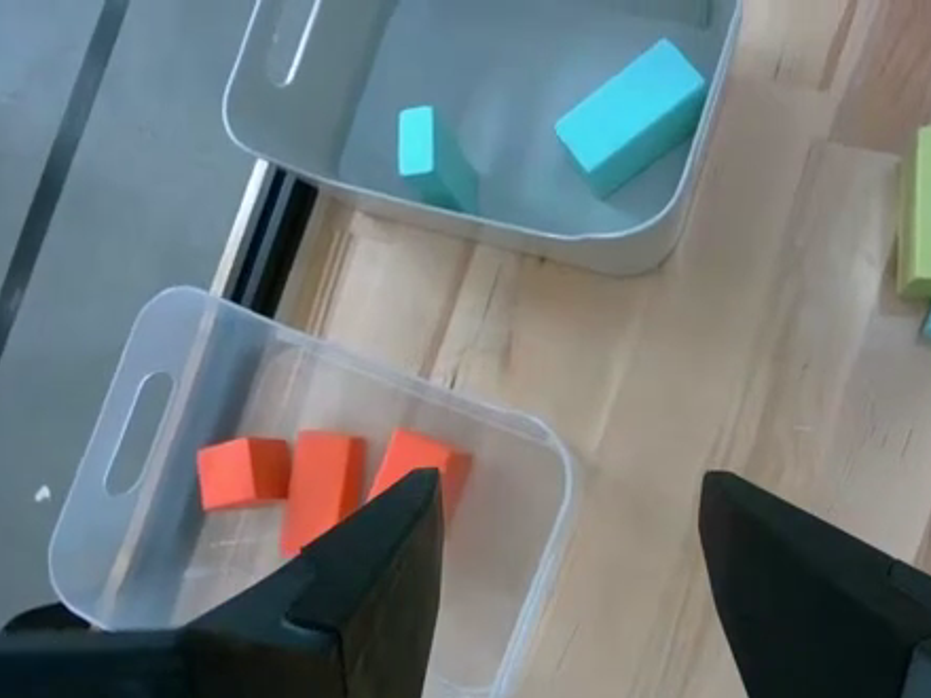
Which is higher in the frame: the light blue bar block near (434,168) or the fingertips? the light blue bar block near (434,168)
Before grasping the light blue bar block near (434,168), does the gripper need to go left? yep
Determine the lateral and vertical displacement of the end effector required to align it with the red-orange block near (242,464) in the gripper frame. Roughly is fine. left 14 centimeters, down 9 centimeters
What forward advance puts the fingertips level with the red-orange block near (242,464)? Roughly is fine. 19 centimeters
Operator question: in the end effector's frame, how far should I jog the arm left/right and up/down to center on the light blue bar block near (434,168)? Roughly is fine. left 5 centimeters, up 4 centimeters
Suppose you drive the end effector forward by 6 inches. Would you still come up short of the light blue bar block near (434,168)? yep
